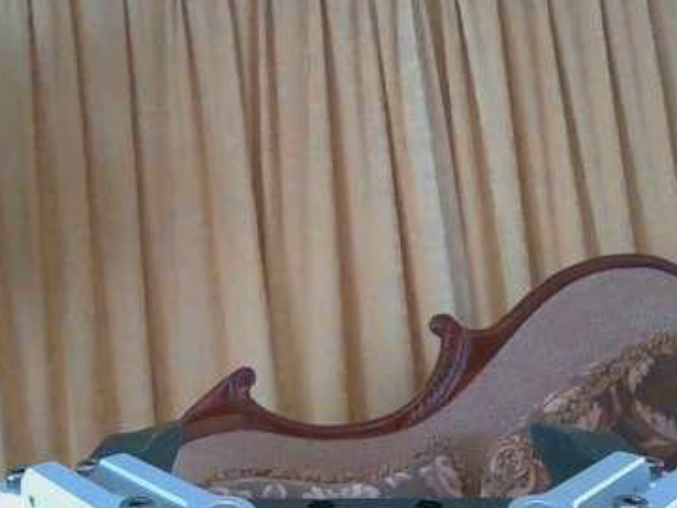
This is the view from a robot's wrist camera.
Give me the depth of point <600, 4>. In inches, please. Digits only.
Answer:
108.3
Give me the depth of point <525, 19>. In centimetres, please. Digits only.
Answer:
271.4
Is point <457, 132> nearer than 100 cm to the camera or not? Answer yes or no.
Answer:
no
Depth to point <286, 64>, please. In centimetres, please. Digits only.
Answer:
259.1
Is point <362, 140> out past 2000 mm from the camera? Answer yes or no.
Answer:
yes
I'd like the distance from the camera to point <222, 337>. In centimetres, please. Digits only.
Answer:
250.3
